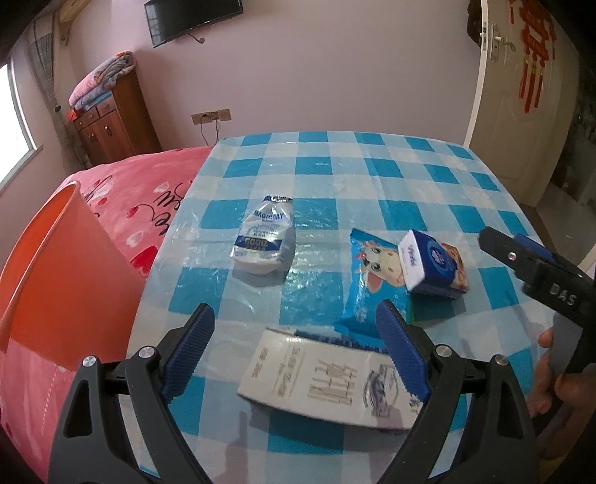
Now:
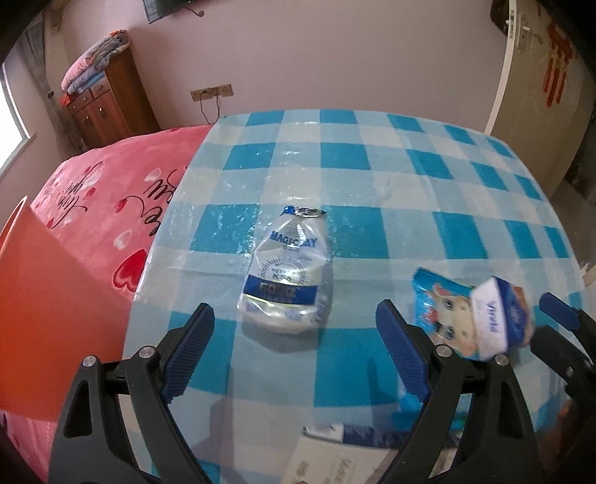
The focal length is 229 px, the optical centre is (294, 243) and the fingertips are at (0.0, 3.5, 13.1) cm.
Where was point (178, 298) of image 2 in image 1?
[188, 258]
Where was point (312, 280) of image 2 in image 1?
[279, 236]
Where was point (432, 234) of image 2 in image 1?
[376, 214]
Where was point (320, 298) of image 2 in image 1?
[283, 247]
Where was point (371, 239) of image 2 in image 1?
[326, 218]
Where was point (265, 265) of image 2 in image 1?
[249, 229]
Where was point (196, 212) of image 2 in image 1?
[203, 205]
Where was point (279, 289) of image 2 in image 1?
[257, 242]
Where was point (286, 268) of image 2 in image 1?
[262, 230]
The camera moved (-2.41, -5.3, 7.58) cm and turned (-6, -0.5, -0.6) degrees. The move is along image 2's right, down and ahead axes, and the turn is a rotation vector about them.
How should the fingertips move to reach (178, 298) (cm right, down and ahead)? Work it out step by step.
Same point in image 1: (188, 258)
Lens distortion: too large to triangulate
Estimated depth ≈ 16.0 cm
Right of the camera ≈ -9.2 cm
Down from the camera ≈ 4.3 cm
From the fingertips = (right, down, depth) − fingertips = (-9.2, 4.3, 16.0) − (0.0, 3.5, 13.1) = (-9.2, 0.8, 2.9) cm
Between the fingers? no
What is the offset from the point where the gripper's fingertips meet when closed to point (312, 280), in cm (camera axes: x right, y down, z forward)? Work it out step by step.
Same point in image 1: (279, 236)
Lens distortion: small
Corrected for the turn = (279, 236) rotated by (6, 0.5, 0.6) degrees = (281, 212)
Disparity in y = 212 − 280 = -68 px
Pixels from centre = 212 − 243 = -31 px
Depth = (focal length × move down − pixels from centre × move ahead) / disparity = (229 × (-5.3) − (-31) × 7.58) / (-68) = (-1213.7 − (-234.98)) / (-68) = -978.72 / (-68) = 14.4 cm
Right of the camera = (x − centre x) × depth / focal length = (312 − 294) × 14.4 / 229 = 1.1 cm
Down from the camera = (y − centre y) × depth / focal length = (280 − 243) × 14.4 / 229 = 2.3 cm
From the fingertips = (right, down, depth) − fingertips = (1.1, 2.3, 14.4) − (0.0, 3.5, 13.1) = (1.1, -1.2, 1.3) cm
Between the fingers? maybe
